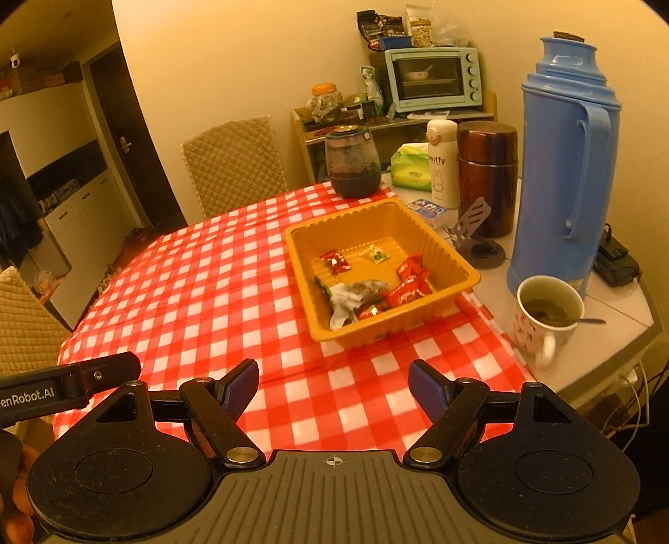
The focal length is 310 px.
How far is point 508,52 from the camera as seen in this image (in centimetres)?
83.4

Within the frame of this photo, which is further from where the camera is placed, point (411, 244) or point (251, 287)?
point (251, 287)

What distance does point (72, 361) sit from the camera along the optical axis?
0.486 meters

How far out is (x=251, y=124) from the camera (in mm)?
1197

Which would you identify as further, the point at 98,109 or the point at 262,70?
the point at 98,109

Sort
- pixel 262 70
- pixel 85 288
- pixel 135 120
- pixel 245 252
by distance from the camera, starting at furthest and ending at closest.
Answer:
pixel 135 120 > pixel 85 288 > pixel 262 70 > pixel 245 252

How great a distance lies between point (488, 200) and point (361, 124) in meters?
0.906

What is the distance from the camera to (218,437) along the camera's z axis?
63 millimetres

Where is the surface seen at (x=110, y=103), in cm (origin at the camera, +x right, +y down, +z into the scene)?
(-231.4, -192.0, 218.7)

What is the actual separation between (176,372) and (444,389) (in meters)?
0.435

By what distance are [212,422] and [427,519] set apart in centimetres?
5.5

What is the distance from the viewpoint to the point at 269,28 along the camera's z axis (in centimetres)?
108.2

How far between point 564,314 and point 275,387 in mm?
374

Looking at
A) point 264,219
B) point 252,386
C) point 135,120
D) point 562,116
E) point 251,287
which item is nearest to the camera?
point 252,386

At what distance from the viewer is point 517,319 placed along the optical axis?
1.041ft

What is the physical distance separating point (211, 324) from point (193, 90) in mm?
1342

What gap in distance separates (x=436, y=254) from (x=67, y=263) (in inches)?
102.23

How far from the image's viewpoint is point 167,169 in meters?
1.408

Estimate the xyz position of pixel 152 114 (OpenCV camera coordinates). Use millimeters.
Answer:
(-925, -890, 1218)

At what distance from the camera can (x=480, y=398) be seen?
80 millimetres

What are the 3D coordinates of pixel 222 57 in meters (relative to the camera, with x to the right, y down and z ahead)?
(-0.534, -1.113, 1.128)

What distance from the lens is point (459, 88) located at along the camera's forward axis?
1124 millimetres

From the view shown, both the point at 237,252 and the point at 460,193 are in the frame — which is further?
the point at 237,252
